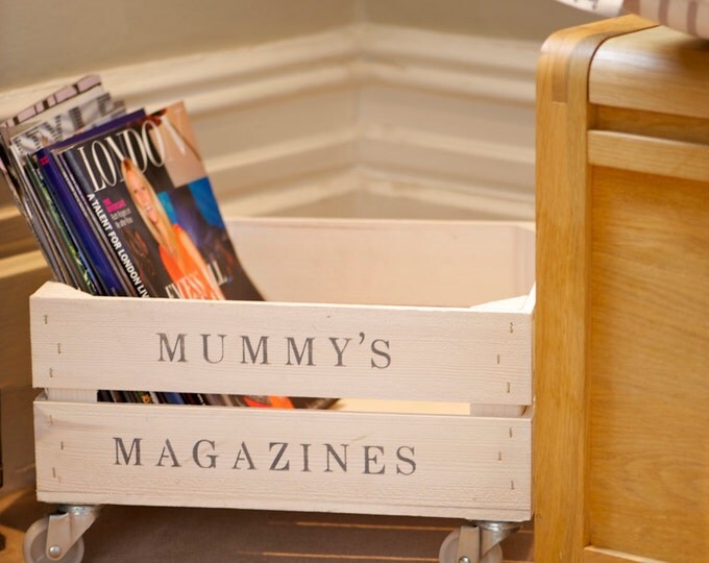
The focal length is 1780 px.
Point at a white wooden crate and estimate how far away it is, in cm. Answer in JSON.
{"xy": [360, 353], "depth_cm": 145.3}
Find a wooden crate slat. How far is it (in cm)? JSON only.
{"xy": [280, 337], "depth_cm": 146.1}
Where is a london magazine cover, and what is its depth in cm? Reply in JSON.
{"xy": [163, 217], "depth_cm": 162.4}
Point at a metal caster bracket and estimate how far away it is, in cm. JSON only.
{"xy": [481, 539], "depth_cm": 146.9}
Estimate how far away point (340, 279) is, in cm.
174.8
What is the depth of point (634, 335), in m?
1.341
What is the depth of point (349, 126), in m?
2.083
